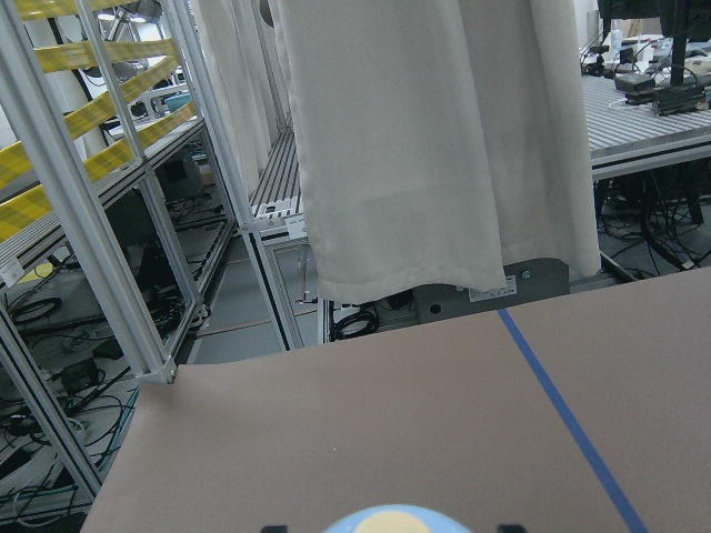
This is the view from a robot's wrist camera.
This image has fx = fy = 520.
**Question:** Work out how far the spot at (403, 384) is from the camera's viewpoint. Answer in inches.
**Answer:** 19.8 inches

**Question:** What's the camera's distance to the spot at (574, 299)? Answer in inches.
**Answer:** 22.4 inches

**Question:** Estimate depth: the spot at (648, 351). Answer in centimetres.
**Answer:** 46.8 centimetres

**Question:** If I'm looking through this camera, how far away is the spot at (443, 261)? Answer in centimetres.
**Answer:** 118.1 centimetres

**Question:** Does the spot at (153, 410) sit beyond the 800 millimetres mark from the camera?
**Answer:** nope

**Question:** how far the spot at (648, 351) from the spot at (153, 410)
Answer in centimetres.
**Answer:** 49.5 centimetres

